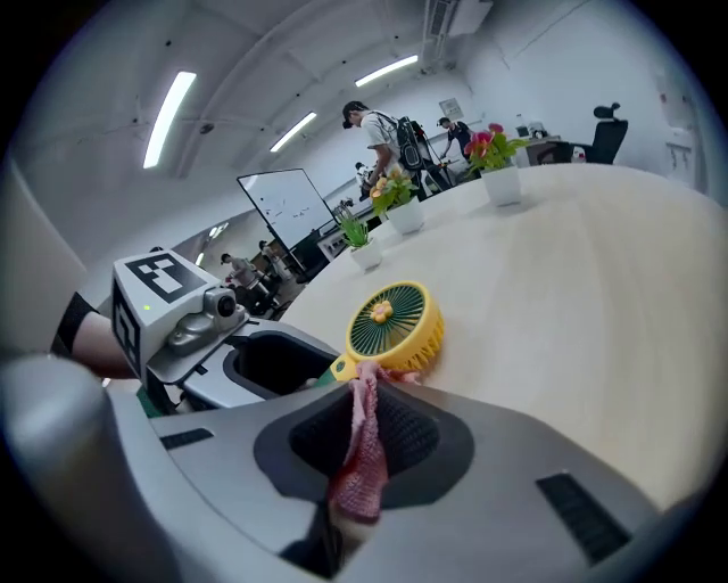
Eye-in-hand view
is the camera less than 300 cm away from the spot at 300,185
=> yes
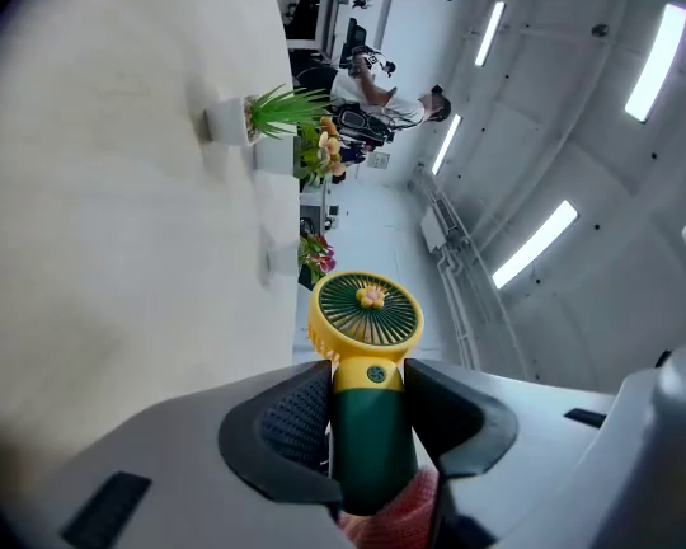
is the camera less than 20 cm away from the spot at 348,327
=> yes
